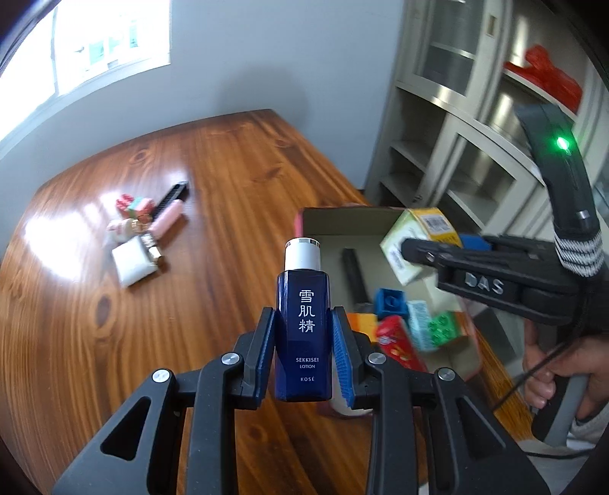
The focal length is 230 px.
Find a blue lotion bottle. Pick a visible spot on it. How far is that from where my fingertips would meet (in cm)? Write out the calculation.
Where the fingertips would meet: pixel (300, 315), depth: about 13.1 cm
Blue lotion bottle: pixel (303, 330), depth: about 10.9 cm
Ahead = object depth - fingertip depth = 10.9 - 13.1 = -2.2 cm
Right of the fingertips: about 0.1 cm
Down from the fingertips: about 0.2 cm
Straight-line distance = sqrt(ahead^2 + right^2 + down^2) = sqrt((-2.2)^2 + 0.1^2 + 0.2^2) = 2.2 cm
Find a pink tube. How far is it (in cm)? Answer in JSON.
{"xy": [168, 217], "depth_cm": 31.3}
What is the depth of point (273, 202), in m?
0.382
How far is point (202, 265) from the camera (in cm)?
29.3
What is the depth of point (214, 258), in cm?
30.3
